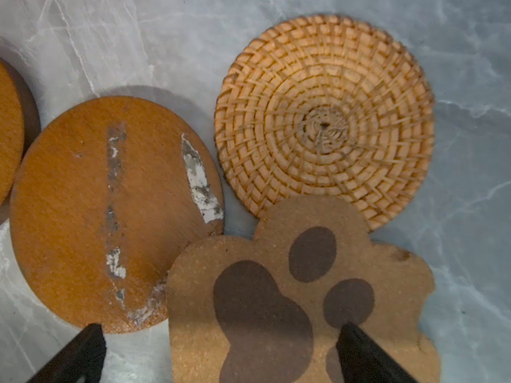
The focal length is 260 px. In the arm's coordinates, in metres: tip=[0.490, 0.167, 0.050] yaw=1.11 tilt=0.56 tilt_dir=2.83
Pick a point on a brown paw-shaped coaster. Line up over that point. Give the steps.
Brown paw-shaped coaster: at (265, 297)
Going straight down, the gripper lands at: (226, 313)
Gap right in the image ≈ 0.018 m
Gap up in the image ≈ 0.007 m
Image right, in the arm's axes = (cos(yaw), sin(yaw)) = (cos(1.11), sin(1.11)) = (0.445, 0.896)
Image up, in the arm's axes = (-sin(yaw), cos(yaw)) = (-0.896, 0.445)
Move = gap right · image right + gap up · image up = 0.018 · (0.445, 0.896) + 0.007 · (-0.896, 0.445) = (0.002, 0.019) m
New position = tip + move = (0.490, 0.167) + (0.002, 0.019) = (0.492, 0.186) m
Distance to move = √(0.002² + 0.019²) = 0.019 m
Lined up already (within 0.02 m)? 0.019 < 0.02, so yes
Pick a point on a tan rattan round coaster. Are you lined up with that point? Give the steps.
Tan rattan round coaster: at (325, 102)
Going straight down, the gripper lands at: (226, 313)
Gap right in the image ≈ 0.050 m
Gap up in the image ≈ 0.095 m
Image right, in the arm's axes = (cos(yaw), sin(yaw)) = (cos(1.11), sin(1.11)) = (0.445, 0.896)
Image up, in the arm's axes = (-sin(yaw), cos(yaw)) = (-0.896, 0.445)
Move = gap right · image right + gap up · image up = 0.050 · (0.445, 0.896) + 0.095 · (-0.896, 0.445) = (-0.063, 0.087) m
New position = tip + move = (0.490, 0.167) + (-0.063, 0.087) = (0.427, 0.254) m
Distance to move = √((-0.063)² + 0.087²) = 0.107 m
Lined up (within 0.02 m)? 0.107 ≥ 0.02, so no
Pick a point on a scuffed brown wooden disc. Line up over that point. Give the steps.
Scuffed brown wooden disc: at (118, 195)
Going straight down, the gripper lands at: (226, 313)
Gap right in the image ≈ -0.054 m
Gap up in the image ≈ 0.052 m
Image right, in the arm's axes = (cos(yaw), sin(yaw)) = (cos(1.11), sin(1.11)) = (0.445, 0.896)
Image up, in the arm's axes = (-sin(yaw), cos(yaw)) = (-0.896, 0.445)
Move = gap right · image right + gap up · image up = -0.054 · (0.445, 0.896) + 0.052 · (-0.896, 0.445) = (-0.071, -0.025) m
New position = tip + move = (0.490, 0.167) + (-0.071, -0.025) = (0.419, 0.142) m
Distance to move = √((-0.071)² + (-0.025)²) = 0.075 m
Lined up already (within 0.02 m)? 0.075 ≥ 0.02, so no
